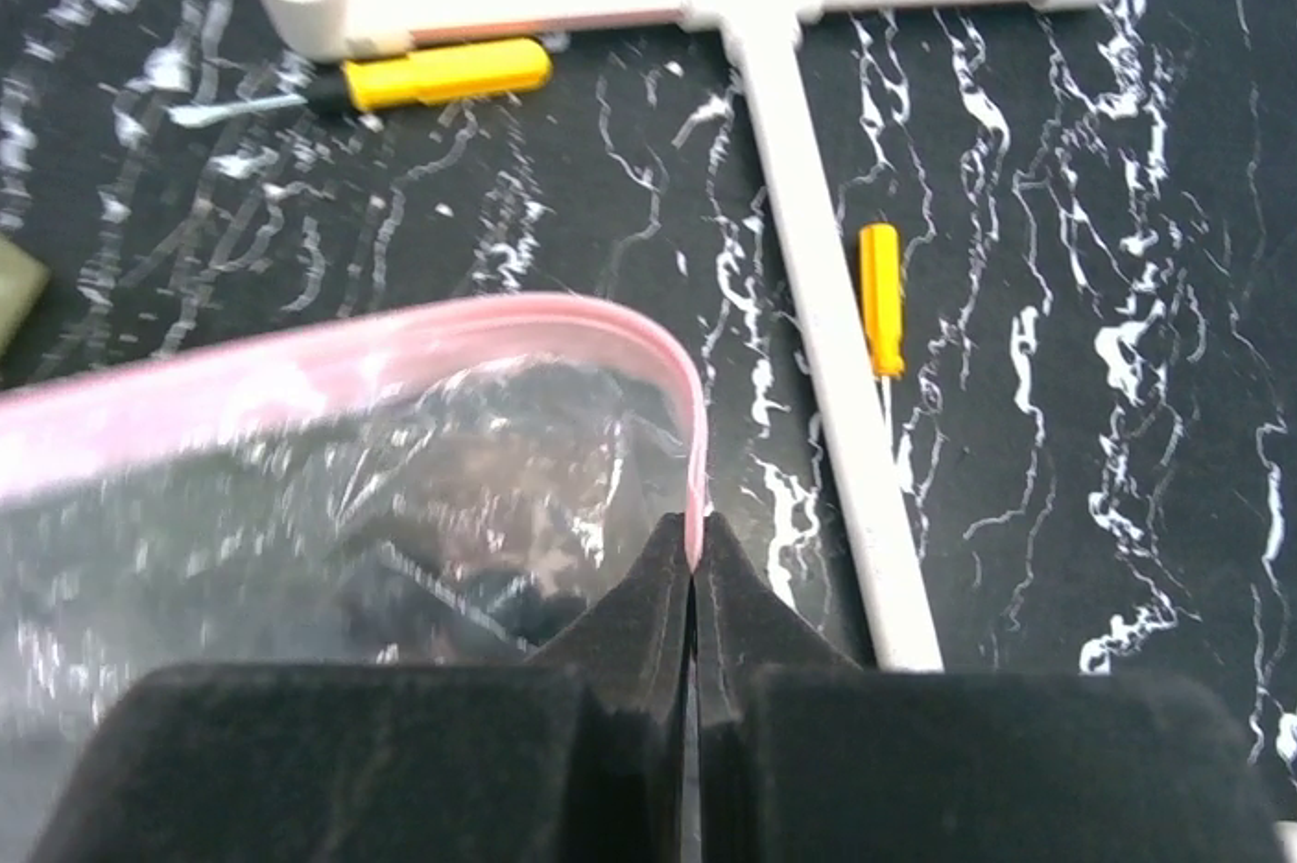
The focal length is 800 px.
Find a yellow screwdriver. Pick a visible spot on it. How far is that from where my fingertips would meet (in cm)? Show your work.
Where the fingertips would meet: at (692, 531), depth: about 14.9 cm
Yellow screwdriver: at (449, 74), depth: about 33.0 cm
Forward = object depth - fingertip depth = 33.0 - 14.9 = 18.1 cm
Right of the fingertips: about -10.3 cm
Down from the fingertips: about -16.6 cm
Straight-line distance = sqrt(forward^2 + right^2 + down^2) = sqrt(18.1^2 + (-10.3)^2 + (-16.6)^2) = 26.6 cm
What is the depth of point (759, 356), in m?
0.352
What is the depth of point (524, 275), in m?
0.337
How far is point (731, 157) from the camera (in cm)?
36.7
